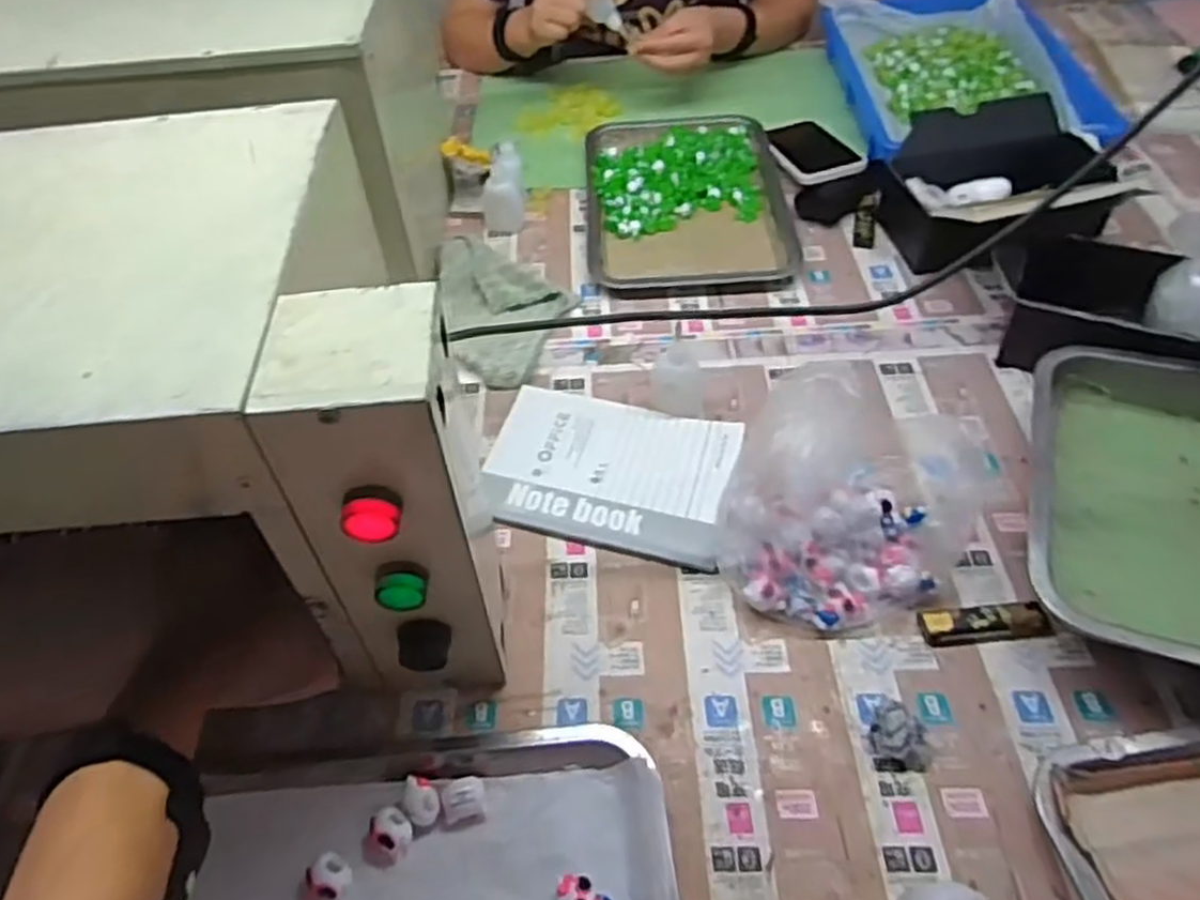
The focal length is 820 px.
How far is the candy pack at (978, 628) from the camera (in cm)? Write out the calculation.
Edges: (919, 630), (1050, 618)
Actual span ≈ 8.6 cm
Span in the image = √((1050 - 919)² + (630 - 618)²) = 132 px
Depth = focal length · actual span / span in the image = 820 · 8.6 / 132 = 53.4 cm
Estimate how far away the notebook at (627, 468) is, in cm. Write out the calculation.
Edges: (489, 448), (723, 497)
Actual span ≈ 19.3 cm
Span in the image = √((723 - 489)² + (497 - 448)²) = 239 px
Depth = focal length · actual span / span in the image = 820 · 19.3 / 239 = 66.2 cm
